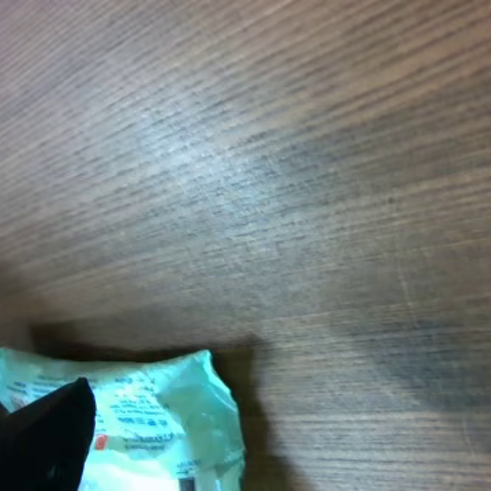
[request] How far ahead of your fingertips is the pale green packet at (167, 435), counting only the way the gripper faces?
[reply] Around 3.0cm forward.
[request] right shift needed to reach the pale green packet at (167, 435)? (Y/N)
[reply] N
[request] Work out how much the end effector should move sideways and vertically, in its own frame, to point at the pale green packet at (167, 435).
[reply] Move 4.4cm left and 4.2cm down.
